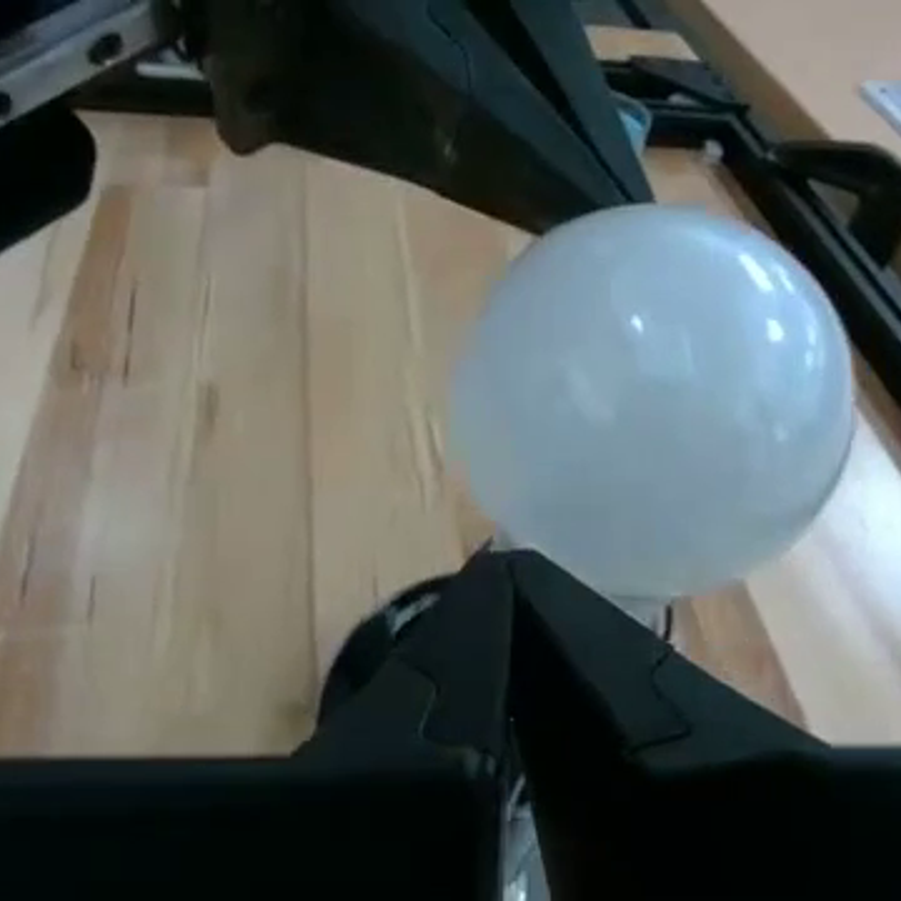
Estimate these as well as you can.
in-plane offset from the gripper's centerline to the globe at (649, 401):
Right by 2 cm, up by 2 cm.
the globe at (649, 401) z-depth:
11 cm.
